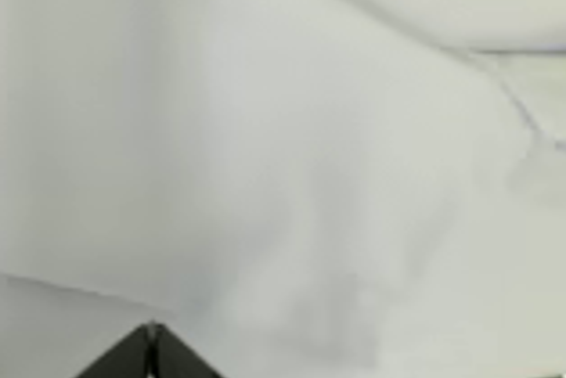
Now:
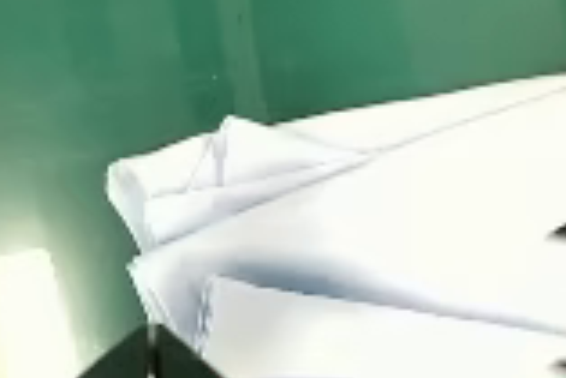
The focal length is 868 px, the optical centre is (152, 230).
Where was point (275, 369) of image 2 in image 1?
[69, 249]
